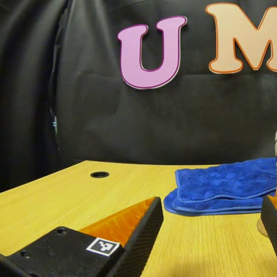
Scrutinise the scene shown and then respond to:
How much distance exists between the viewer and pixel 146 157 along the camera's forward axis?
758 mm

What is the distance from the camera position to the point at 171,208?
30.7cm

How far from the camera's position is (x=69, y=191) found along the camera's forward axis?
1.390 ft

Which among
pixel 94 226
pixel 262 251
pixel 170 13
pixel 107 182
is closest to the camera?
pixel 94 226

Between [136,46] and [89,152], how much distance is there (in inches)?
20.02

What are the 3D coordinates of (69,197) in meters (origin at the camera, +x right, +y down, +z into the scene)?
(-0.158, 0.141, 0.391)

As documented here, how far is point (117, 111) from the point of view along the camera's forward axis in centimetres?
77.7

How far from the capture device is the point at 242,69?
567 millimetres

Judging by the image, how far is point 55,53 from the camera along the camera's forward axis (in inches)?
29.40

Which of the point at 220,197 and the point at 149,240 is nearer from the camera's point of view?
the point at 149,240

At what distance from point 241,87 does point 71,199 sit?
2.084ft

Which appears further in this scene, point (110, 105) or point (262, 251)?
point (110, 105)

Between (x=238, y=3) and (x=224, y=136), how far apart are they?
60.9 centimetres

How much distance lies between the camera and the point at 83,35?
0.774m

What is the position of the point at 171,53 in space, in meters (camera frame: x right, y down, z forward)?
(0.105, -0.355, 0.657)

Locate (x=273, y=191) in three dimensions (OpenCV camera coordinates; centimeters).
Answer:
(22.2, 11.6, 27.2)

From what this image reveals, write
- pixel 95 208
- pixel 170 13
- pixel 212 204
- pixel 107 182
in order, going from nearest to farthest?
pixel 212 204 < pixel 95 208 < pixel 107 182 < pixel 170 13

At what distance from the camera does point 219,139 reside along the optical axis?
644 mm

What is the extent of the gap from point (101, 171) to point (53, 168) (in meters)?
0.293

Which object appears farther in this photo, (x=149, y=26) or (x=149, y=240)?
(x=149, y=26)

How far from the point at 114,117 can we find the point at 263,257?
0.709 meters

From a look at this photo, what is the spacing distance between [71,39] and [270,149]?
3.225ft

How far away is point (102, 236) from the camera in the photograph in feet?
0.311
